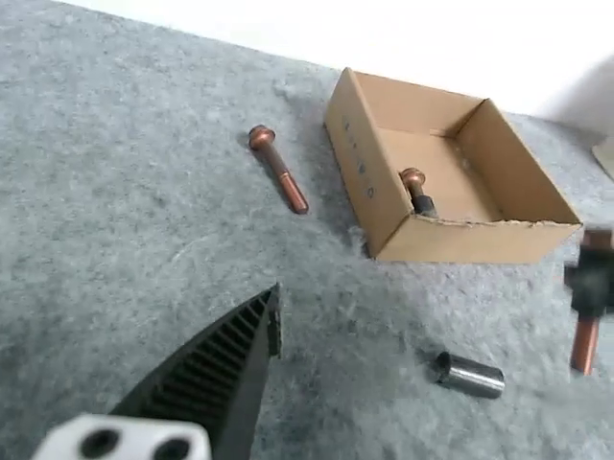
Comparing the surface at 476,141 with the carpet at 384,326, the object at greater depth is the surface at 476,141.
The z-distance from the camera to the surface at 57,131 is twenty-seven centimetres.
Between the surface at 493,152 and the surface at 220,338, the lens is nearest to the surface at 220,338.
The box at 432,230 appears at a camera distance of twenty-seven centimetres.
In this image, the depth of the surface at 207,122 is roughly thirty-two centimetres.
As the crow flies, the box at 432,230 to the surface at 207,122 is eighteen centimetres.
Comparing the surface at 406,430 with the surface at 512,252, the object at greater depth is the surface at 512,252.
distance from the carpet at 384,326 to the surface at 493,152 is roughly twenty-two centimetres
